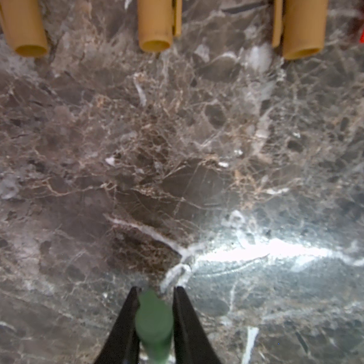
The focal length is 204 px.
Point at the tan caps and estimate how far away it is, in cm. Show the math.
Pixel: (156, 28)
Opposite edges: (138, 26), (181, 26)
Apparent size = 181 - 138 = 43 px
Physical size ≈ 1.7 cm
Depth = focal length · physical size / apparent size = 204 · 1.7 / 43 = 8.1 cm
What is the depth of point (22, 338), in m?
0.122
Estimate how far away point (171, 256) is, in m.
0.108
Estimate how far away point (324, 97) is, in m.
0.090
